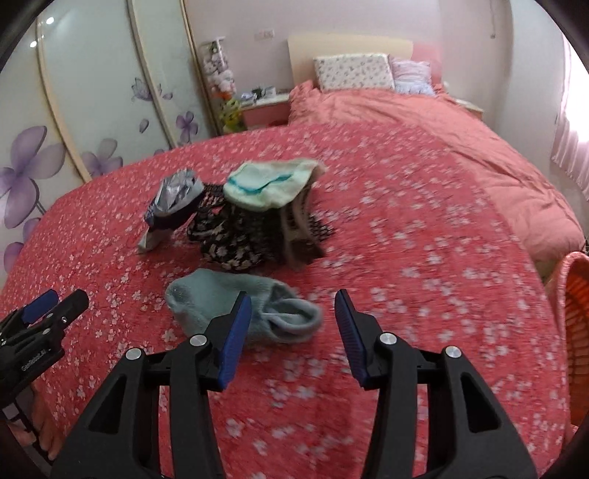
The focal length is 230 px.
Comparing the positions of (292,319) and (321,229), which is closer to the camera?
(292,319)

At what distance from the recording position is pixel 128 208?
27.8 cm

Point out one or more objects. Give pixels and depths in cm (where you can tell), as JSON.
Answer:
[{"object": "mint cloth", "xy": [269, 184], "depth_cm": 16.6}, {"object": "pale blue sock", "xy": [211, 296], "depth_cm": 14.2}, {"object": "dark floral garment", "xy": [239, 236], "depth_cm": 16.5}, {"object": "orange basket", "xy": [574, 332]}]

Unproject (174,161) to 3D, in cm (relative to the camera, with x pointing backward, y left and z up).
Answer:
(-35.8, 22.0, 14.3)

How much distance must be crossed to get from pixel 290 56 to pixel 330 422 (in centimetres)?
218.0

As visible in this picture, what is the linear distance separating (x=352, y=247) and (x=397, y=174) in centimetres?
12.9

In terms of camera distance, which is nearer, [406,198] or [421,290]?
[421,290]

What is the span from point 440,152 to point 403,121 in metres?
1.003

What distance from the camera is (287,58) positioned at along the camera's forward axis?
1.551 m

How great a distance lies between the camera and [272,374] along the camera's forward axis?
12.0 centimetres

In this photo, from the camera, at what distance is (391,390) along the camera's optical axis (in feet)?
0.164

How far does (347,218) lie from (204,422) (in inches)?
7.41

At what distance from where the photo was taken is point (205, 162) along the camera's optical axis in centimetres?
32.8

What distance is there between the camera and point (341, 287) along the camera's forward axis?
15.6 cm

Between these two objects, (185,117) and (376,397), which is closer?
(376,397)

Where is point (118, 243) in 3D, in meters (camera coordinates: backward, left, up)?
(-0.226, 0.224, -0.004)

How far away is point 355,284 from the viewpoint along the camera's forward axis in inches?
6.16

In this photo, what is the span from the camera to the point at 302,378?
0.117m
